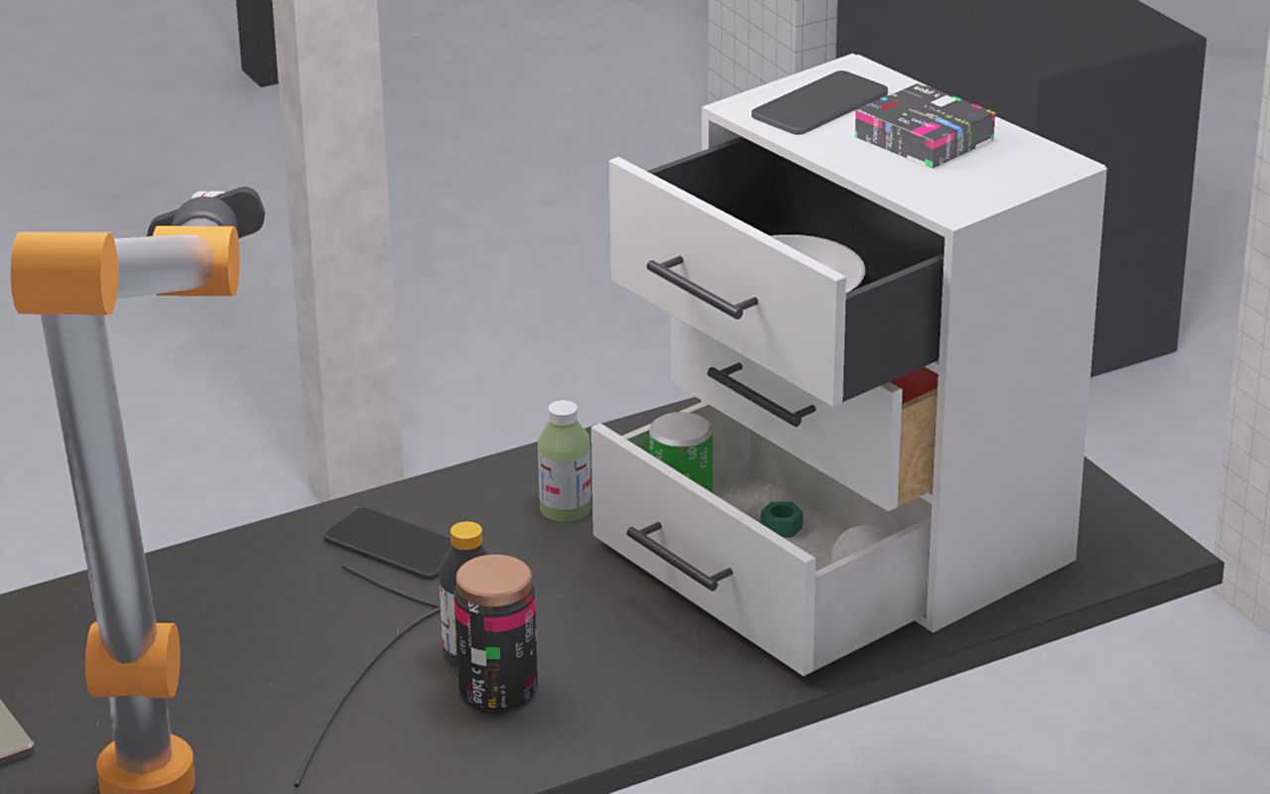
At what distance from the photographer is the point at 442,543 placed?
10.157ft

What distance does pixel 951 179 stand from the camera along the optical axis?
283.1cm

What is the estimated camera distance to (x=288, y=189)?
4384mm

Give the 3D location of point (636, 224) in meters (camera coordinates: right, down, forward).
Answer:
(0.001, -0.169, 2.901)

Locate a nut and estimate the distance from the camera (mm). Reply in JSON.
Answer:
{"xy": [782, 518], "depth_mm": 3085}

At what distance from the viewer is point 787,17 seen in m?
5.251

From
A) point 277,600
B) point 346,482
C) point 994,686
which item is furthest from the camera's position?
point 346,482

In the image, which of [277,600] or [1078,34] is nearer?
[277,600]

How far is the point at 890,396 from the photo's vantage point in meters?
2.800

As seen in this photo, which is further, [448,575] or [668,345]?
[668,345]

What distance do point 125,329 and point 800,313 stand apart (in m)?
2.588

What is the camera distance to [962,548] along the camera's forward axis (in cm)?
293.8

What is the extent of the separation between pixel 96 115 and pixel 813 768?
251.1 cm

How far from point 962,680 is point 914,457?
54.80 inches

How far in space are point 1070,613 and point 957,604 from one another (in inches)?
4.63

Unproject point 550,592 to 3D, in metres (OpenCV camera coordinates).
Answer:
(-0.087, 0.200, 3.030)

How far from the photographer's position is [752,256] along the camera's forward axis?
276.8 centimetres

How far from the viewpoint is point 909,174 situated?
2.841 metres
